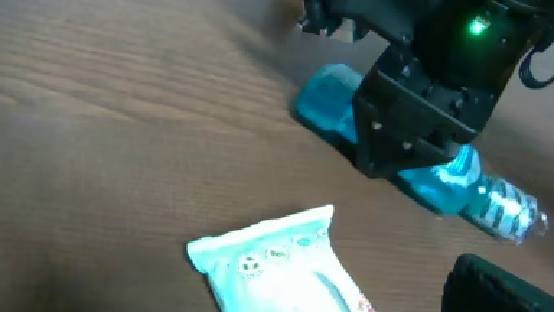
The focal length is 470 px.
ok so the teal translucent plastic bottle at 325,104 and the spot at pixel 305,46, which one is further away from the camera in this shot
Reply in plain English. Depth comparison of the teal translucent plastic bottle at 325,104 and the spot at pixel 305,46: the farther is the spot at pixel 305,46.
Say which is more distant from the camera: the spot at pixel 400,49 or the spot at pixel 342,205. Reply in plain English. Of the spot at pixel 400,49 and the spot at pixel 342,205, the more remote from the camera is the spot at pixel 342,205.
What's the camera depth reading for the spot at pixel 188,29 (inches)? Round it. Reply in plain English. The estimated depth of the spot at pixel 188,29 from the camera is 15 inches.
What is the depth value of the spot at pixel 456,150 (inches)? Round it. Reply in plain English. From the lens, the spot at pixel 456,150 is about 11 inches away.
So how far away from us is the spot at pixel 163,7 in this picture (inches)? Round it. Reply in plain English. The spot at pixel 163,7 lies at roughly 15 inches from the camera.
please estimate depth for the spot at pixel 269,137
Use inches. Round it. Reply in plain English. The distance from the camera to the spot at pixel 269,137 is 13 inches.
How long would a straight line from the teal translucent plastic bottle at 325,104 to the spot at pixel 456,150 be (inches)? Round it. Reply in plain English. The direct distance between the teal translucent plastic bottle at 325,104 and the spot at pixel 456,150 works out to 4 inches.
